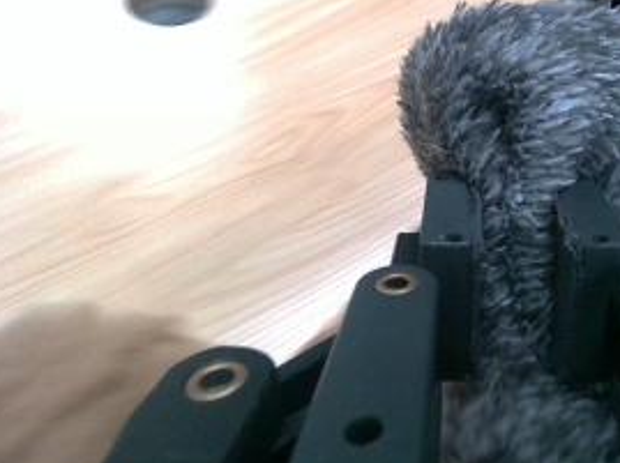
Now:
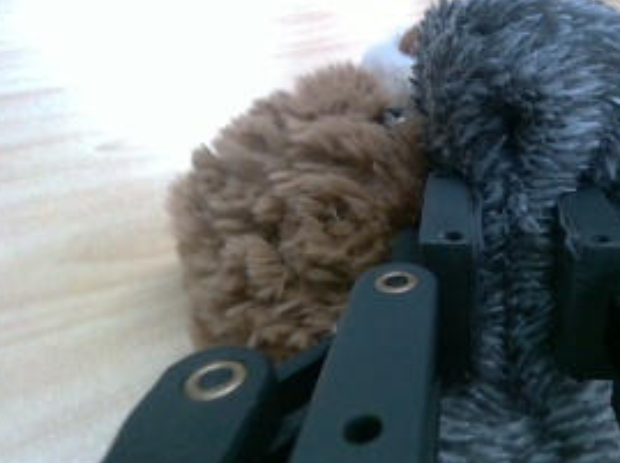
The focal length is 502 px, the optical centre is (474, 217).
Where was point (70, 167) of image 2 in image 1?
out of view
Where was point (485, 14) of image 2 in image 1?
moved
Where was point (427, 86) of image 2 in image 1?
moved
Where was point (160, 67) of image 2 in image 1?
out of view
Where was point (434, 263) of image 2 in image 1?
on the gripper
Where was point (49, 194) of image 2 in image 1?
out of view
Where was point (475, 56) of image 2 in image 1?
moved
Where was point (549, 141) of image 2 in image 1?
moved
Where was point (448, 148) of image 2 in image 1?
moved
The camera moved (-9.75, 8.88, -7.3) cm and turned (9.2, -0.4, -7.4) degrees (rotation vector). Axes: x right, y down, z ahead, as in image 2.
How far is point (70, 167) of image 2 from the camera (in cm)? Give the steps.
Match in image 1: out of view, so can't triangulate
Depth ~ 20.6 cm
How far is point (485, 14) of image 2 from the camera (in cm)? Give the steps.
Match in image 1: it moved, so can't triangulate
Depth ~ 10.0 cm
